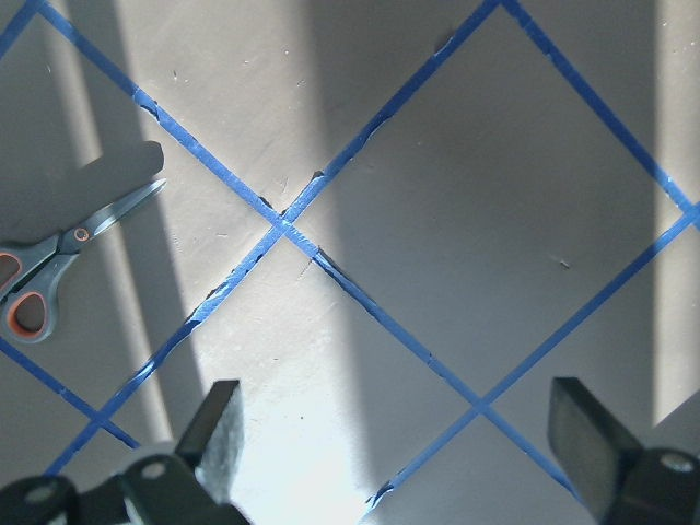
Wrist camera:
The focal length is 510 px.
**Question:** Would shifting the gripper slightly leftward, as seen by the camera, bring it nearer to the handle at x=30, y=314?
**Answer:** yes

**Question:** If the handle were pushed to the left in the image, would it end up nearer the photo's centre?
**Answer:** no

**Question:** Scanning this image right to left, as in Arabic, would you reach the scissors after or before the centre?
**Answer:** after

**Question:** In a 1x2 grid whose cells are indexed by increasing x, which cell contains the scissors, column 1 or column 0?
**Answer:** column 0

